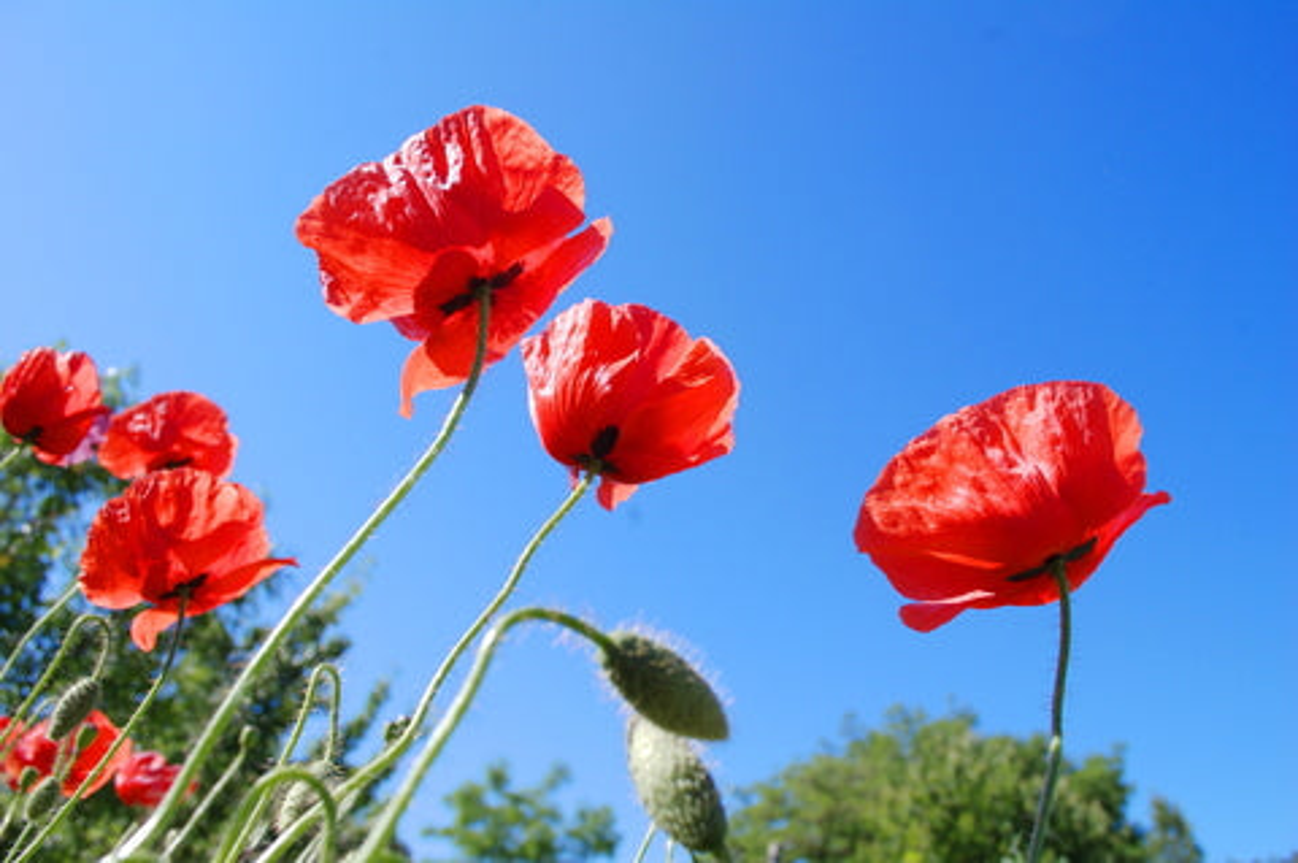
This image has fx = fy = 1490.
Taking 110 mm as the threshold, is the poppy seed pod seen at x=674, y=788 beyond it from the camera? Return a boolean. true
Check which of the red poppy flower seen at x=1007, y=501 and the flower bud seen at x=663, y=688 is farther from the camera. the red poppy flower
Estimate the distance from the camera to the spot at x=901, y=558. In millimetres, please. 306 mm
From where this photo was taken, how far away is the spot at x=1120, y=488? In millimetres, please. 296 mm
Distance of the spot at x=396, y=285 from the lens? In millimetres, please. 317 mm
